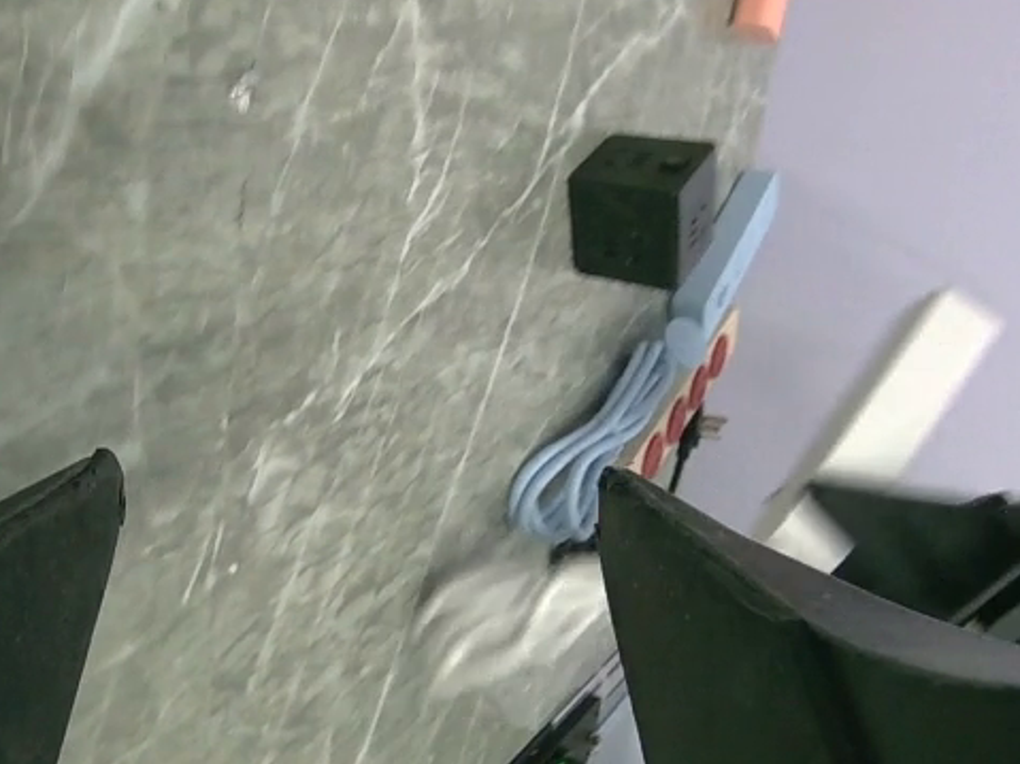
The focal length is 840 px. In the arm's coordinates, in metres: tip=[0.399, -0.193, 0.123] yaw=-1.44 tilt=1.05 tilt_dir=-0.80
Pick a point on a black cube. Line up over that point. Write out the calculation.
Black cube: pixel (639, 209)
Where the gripper would land: (18, 366)
Gap right in the image ≈ 0.310 m
Gap up in the image ≈ 0.010 m
Image right, in the arm's axes = (cos(yaw), sin(yaw)) = (cos(-1.44), sin(-1.44)) = (0.130, -0.991)
Image up, in the arm's axes = (-sin(yaw), cos(yaw)) = (0.991, 0.130)
Move = gap right * image right + gap up * image up = 0.310 * (0.130, -0.991) + 0.010 * (0.991, 0.130) = (0.050, -0.306) m
Goal = tip + move = (0.399, -0.193) + (0.050, -0.306) = (0.449, -0.499) m
Length of the move = sqrt(0.050^2 + (-0.306)^2) = 0.310 m
Lined up before moving (within 0.02 m)? 0.310 >= 0.02, so no
